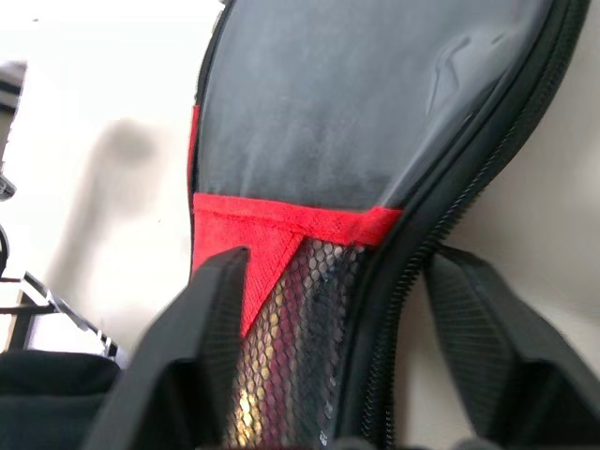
Input: What distance separates the spot at (361, 42) from the spot at (382, 152) in cm? Roughly is fine. Reply in plain English.
Output: About 4 centimetres apart.
Input: Going by depth from the camera, is the spot at (223, 122) the nearer one relative to the spot at (269, 240)? Reply YES or NO.
Output: NO
Input: closest to cam between the spot at (207, 203) and the spot at (324, 225)? Reply in plain English.
Output: The spot at (324, 225).
